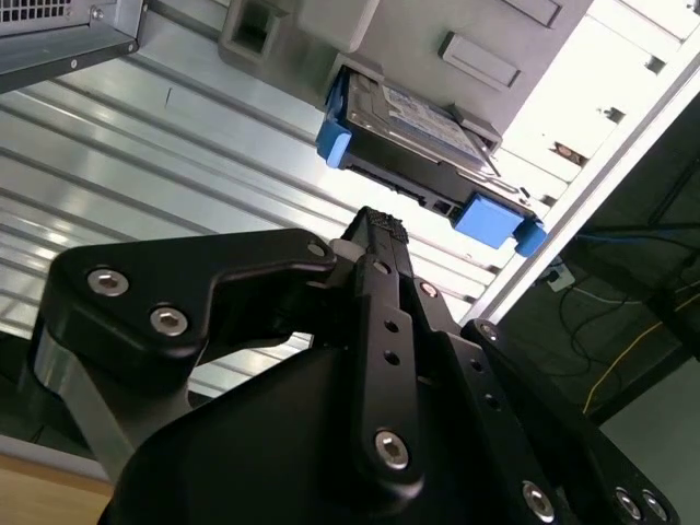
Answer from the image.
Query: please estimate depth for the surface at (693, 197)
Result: 122.6 cm, roughly.
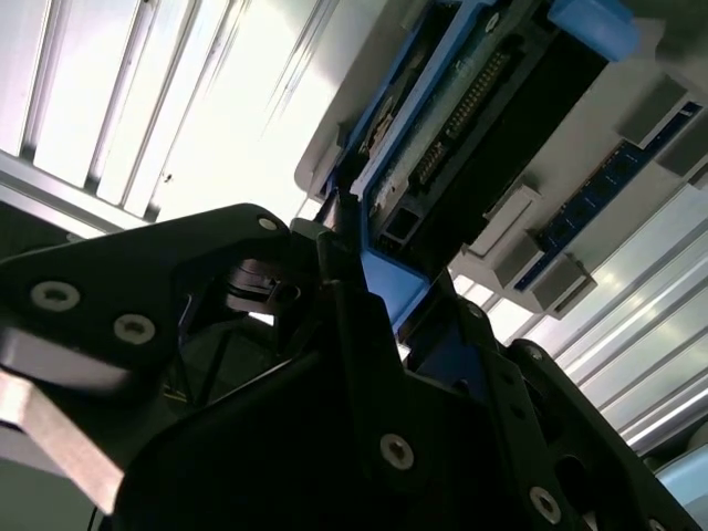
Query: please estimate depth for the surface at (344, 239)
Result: 12.2 cm, roughly.
